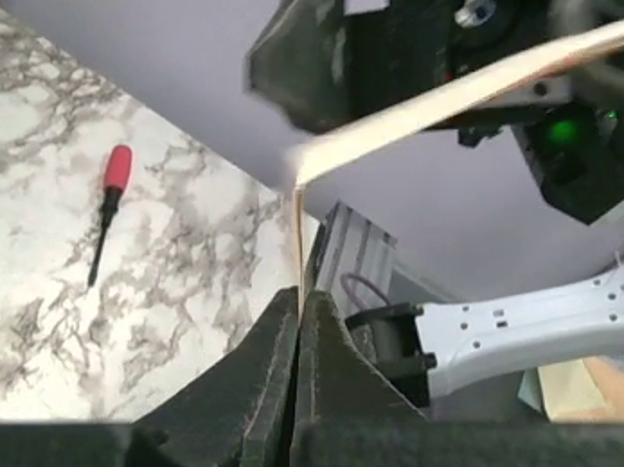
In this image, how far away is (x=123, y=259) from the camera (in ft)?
2.120

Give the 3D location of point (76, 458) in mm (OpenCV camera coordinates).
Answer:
(-11, 11, 34)

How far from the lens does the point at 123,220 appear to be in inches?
26.57

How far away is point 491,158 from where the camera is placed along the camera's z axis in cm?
81.2

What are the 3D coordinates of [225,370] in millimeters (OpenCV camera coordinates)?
(-12, 19, 100)

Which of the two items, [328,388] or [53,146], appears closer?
[328,388]

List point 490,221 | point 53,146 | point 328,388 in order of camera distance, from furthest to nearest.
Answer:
1. point 490,221
2. point 53,146
3. point 328,388

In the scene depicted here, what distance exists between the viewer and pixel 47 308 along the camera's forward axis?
1.879ft

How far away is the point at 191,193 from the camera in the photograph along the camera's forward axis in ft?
2.463

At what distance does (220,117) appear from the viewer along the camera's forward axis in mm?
838

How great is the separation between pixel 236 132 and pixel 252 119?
0.028 m

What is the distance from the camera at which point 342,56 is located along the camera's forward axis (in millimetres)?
280

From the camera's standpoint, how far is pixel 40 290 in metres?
0.580

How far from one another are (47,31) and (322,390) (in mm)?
798

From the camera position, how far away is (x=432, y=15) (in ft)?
0.905

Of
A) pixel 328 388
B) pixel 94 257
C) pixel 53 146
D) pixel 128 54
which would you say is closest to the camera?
pixel 328 388

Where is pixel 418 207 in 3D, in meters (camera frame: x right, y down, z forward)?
(0.132, -0.032, 0.870)

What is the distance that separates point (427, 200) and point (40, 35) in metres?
0.483

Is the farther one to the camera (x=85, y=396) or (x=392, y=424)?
(x=85, y=396)

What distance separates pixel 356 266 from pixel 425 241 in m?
0.116

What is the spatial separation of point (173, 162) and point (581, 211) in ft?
1.595

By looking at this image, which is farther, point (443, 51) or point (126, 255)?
point (126, 255)

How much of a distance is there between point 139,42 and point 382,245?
0.377 m
